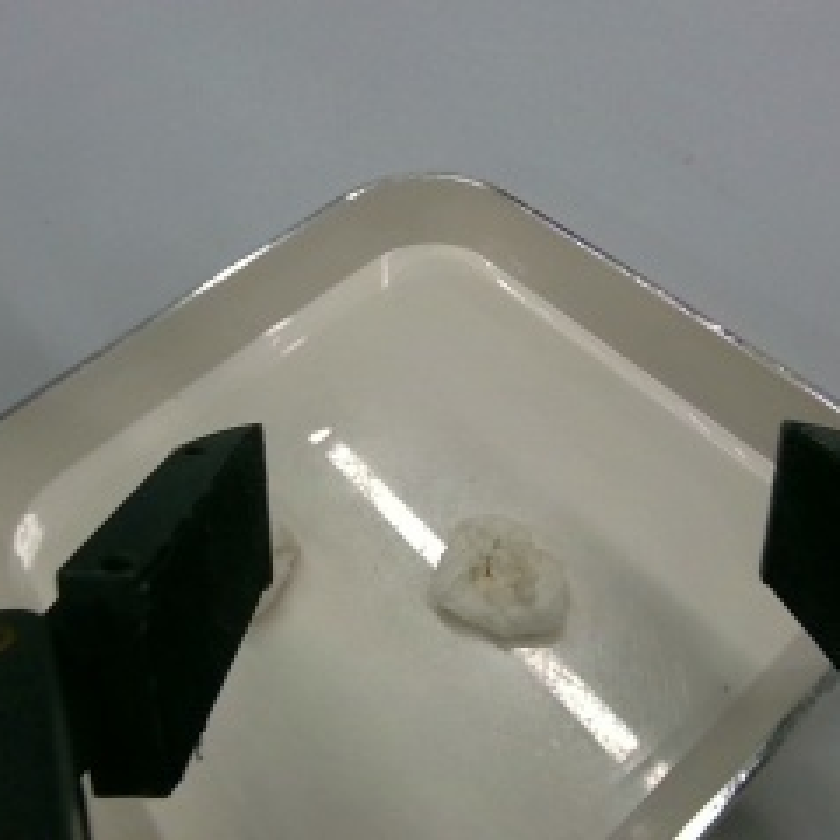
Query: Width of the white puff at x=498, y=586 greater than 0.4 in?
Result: yes
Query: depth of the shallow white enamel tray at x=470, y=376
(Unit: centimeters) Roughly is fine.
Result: approx. 18 cm
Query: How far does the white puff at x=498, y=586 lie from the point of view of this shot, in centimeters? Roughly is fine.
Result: approx. 14 cm
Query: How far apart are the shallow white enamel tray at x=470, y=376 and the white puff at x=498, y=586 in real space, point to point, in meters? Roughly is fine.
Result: approx. 0.06 m
